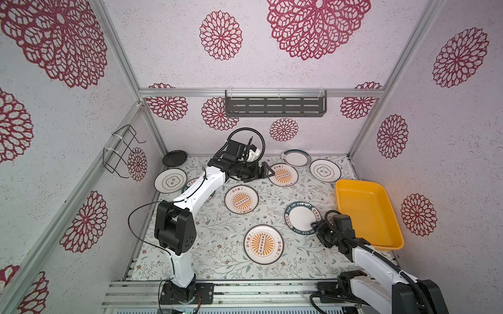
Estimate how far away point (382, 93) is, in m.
0.956
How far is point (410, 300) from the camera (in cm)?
41.7
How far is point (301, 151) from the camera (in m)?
1.263
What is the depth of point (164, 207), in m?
0.491
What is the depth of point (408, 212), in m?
0.845
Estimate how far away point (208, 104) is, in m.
1.021
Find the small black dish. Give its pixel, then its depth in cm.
(175, 158), 121.6 cm
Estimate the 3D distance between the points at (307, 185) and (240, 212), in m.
0.411
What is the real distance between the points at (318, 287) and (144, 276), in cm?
70.1
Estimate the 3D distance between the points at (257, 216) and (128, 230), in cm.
59.7
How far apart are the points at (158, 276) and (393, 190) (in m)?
1.122
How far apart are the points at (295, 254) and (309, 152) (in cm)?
68.2
